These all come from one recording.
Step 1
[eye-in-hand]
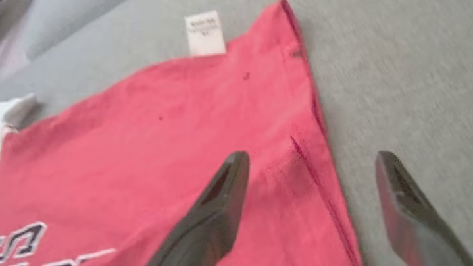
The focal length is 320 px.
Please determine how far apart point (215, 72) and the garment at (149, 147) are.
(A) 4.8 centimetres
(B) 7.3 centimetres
B
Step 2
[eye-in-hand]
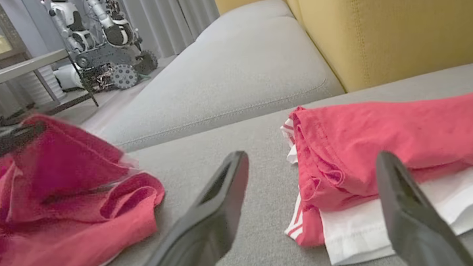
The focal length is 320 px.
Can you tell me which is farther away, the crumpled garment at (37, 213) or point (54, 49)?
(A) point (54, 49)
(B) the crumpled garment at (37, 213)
A
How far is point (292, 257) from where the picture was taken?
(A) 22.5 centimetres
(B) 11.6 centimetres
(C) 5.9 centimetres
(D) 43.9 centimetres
A
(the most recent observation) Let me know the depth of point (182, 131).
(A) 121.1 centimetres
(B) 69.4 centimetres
B
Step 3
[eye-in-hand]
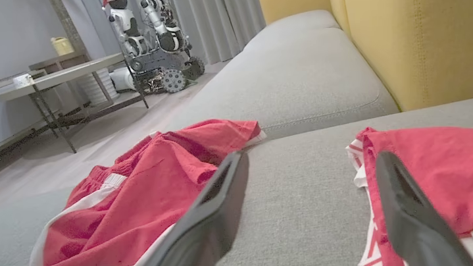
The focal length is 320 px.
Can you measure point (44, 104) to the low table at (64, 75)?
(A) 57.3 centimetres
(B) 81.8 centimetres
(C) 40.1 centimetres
A
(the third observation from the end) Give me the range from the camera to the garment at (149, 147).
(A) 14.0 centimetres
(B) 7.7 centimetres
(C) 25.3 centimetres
C
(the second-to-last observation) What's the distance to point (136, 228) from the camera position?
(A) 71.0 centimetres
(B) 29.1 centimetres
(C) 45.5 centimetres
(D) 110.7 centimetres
B
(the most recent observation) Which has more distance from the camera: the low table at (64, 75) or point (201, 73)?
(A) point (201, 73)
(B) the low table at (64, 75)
A
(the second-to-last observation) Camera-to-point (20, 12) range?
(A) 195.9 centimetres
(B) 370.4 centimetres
B
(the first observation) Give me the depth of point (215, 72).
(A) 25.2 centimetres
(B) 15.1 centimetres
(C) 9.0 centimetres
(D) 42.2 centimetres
A
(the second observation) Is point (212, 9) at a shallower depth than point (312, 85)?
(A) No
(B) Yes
A
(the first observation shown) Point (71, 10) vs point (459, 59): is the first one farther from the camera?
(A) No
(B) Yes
B
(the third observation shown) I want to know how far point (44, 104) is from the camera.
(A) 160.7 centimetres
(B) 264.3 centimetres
B
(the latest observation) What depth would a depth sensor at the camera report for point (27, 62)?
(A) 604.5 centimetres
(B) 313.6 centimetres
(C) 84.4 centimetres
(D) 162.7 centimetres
B
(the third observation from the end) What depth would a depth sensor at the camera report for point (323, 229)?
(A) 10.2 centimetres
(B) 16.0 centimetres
B
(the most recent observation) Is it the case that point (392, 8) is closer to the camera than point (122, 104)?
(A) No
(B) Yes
B
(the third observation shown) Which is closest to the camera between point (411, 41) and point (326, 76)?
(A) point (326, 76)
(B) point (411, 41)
B
